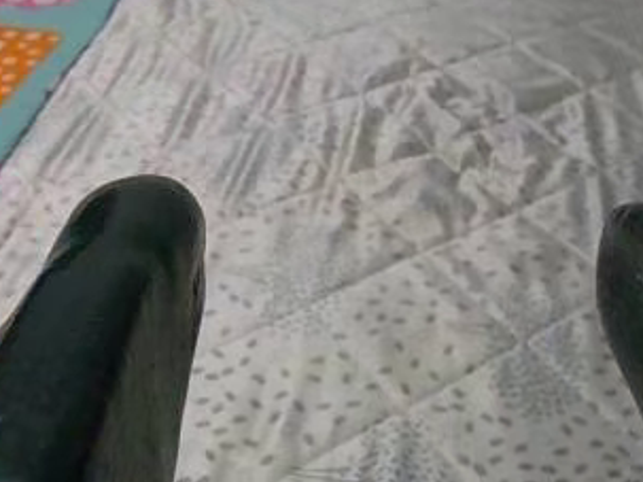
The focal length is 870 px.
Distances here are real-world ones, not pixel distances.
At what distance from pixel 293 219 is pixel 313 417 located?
0.566 ft

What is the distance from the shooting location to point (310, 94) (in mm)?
752

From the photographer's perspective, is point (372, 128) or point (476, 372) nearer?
point (476, 372)

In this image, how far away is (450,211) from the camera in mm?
646

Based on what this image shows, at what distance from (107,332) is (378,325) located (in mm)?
491

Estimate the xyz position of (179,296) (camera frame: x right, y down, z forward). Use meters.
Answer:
(-0.015, 0.006, 0.092)

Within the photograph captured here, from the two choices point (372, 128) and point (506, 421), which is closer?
point (506, 421)

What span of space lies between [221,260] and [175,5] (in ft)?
1.227

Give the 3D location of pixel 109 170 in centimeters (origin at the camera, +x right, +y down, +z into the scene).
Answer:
(-16.1, -5.3, 65.8)

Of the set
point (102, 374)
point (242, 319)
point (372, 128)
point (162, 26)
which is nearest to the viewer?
point (102, 374)

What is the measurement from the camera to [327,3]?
2.895 ft

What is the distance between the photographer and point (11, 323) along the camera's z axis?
0.073m

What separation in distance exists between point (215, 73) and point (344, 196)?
0.661ft

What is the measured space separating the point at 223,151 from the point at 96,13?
0.253 m

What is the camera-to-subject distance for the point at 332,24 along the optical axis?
84.8cm

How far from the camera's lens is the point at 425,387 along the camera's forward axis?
1.712ft

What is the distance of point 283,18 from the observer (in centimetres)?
84.9

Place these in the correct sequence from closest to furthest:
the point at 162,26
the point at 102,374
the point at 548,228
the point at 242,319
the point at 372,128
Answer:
1. the point at 102,374
2. the point at 242,319
3. the point at 548,228
4. the point at 372,128
5. the point at 162,26

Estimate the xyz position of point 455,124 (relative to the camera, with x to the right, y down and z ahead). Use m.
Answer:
(0.116, -0.100, 0.733)

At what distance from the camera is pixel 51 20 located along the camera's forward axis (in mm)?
817

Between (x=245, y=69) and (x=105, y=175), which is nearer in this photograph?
(x=105, y=175)

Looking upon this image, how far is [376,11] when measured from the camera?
2.866 ft
